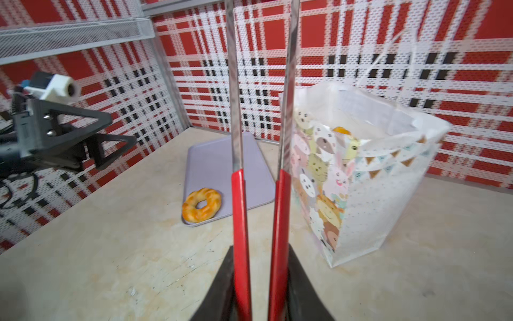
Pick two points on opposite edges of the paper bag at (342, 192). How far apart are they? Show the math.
Real size ≈ 28.0 cm
Opposite edges: (321, 250), (377, 97)
Size in pixels = √((377 - 321)² + (250 - 97)²) = 163 px
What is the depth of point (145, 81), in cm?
75.7
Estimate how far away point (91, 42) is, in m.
0.559
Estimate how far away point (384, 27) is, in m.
0.418
